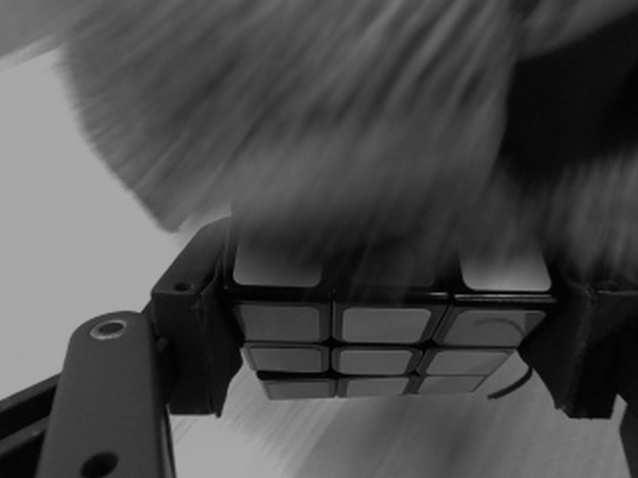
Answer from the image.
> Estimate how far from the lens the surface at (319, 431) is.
approximately 16.1 cm
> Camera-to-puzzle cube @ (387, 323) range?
approximately 8.6 cm
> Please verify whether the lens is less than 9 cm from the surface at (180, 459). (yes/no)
no
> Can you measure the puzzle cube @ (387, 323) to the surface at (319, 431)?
approximately 9.4 cm
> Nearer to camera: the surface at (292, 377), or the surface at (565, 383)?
the surface at (565, 383)
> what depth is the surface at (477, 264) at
approximately 8.3 cm
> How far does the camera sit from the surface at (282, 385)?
approximately 11.1 cm
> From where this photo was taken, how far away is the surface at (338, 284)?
approximately 8.2 cm
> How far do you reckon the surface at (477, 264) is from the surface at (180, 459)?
approximately 13.6 cm
